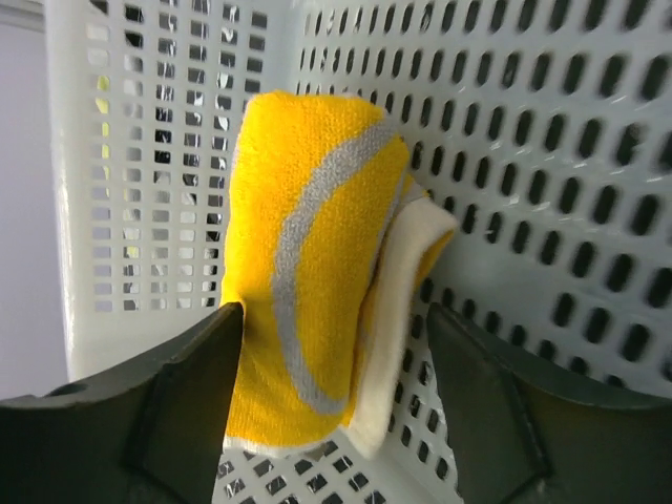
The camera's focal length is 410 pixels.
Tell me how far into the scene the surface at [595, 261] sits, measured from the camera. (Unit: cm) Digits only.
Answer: 10.6
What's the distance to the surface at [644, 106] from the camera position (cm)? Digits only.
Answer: 9.4
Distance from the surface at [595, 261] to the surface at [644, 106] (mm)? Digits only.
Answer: 38
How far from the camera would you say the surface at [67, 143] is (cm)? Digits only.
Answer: 18.2
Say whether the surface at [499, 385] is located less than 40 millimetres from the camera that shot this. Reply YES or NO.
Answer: NO
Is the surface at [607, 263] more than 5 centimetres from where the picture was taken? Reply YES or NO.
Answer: YES
